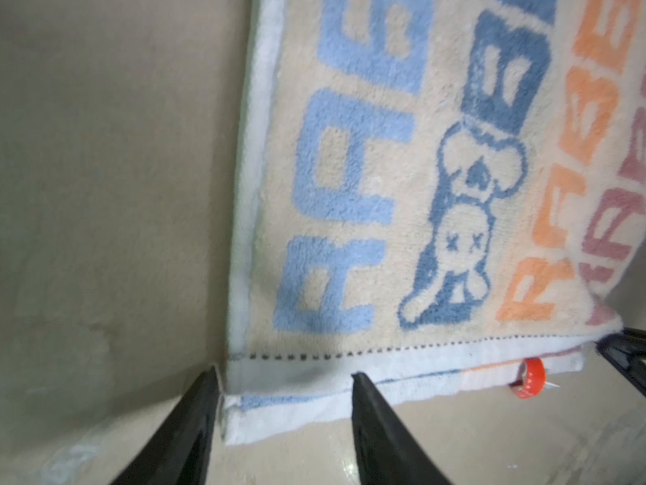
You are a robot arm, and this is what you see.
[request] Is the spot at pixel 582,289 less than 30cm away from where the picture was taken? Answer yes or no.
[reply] yes
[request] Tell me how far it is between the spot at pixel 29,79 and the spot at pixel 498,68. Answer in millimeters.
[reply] 154mm
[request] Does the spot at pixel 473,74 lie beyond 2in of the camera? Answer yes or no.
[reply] yes
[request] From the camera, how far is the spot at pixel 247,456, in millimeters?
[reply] 114mm
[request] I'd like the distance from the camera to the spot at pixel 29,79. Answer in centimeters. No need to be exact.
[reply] 6cm
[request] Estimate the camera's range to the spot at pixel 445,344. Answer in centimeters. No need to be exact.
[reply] 14cm
